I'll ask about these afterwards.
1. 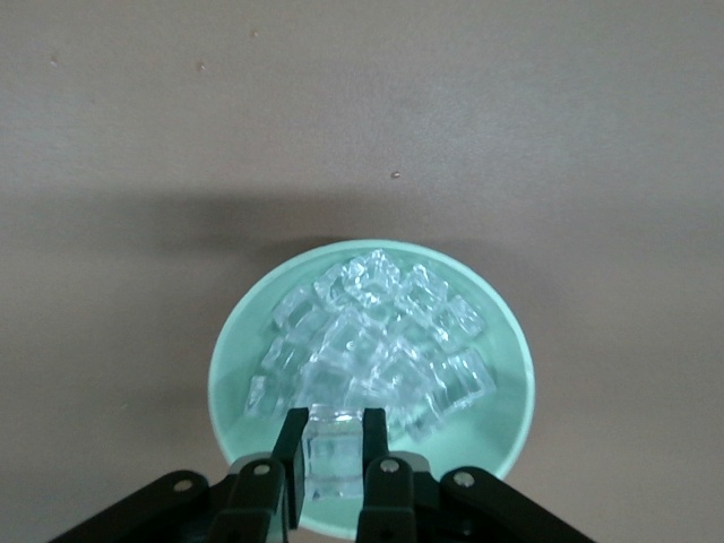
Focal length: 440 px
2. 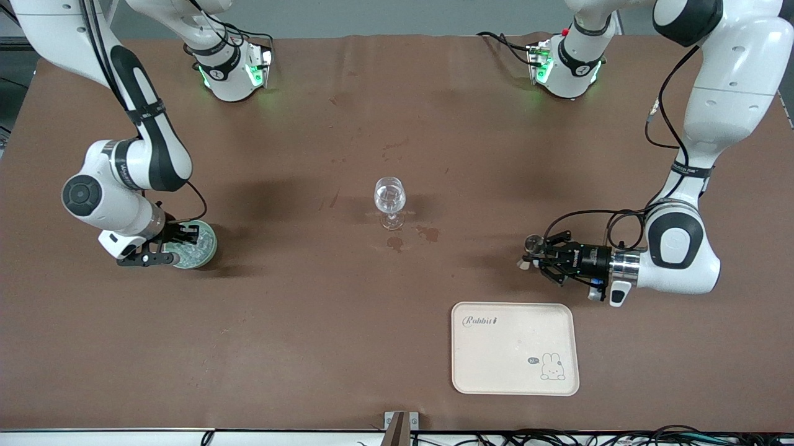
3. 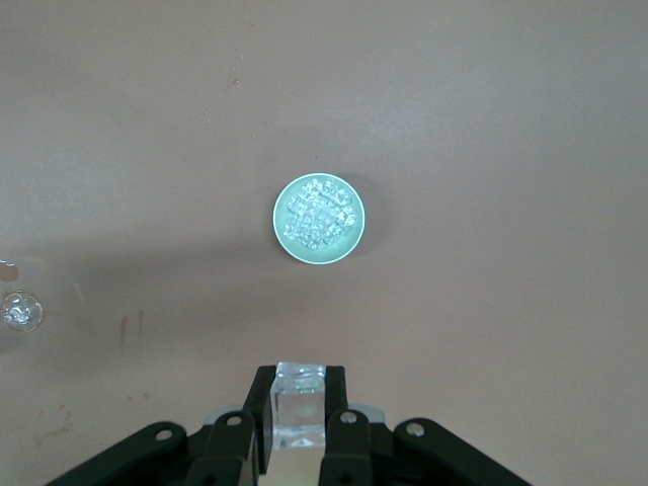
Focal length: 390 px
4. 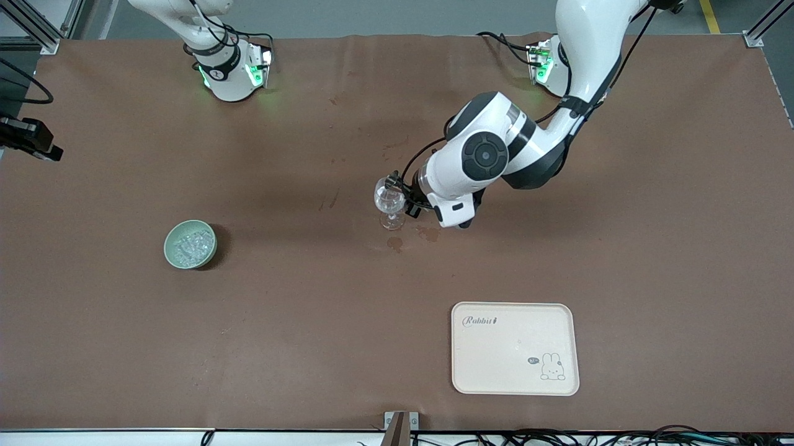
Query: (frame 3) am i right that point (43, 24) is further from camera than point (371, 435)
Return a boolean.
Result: true
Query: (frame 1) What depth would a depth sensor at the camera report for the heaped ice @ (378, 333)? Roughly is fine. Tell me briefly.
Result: Maybe 20 cm.
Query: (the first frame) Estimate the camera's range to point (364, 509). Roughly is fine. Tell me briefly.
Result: Estimated at 9 cm.
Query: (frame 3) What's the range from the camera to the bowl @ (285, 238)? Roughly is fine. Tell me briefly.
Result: Estimated at 59 cm.
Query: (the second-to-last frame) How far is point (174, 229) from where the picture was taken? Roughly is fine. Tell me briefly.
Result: Around 63 cm.
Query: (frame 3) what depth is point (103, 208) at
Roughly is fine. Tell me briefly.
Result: Maybe 63 cm.
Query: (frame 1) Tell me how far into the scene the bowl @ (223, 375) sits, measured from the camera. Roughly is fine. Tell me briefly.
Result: The bowl @ (223, 375) sits about 19 cm away.
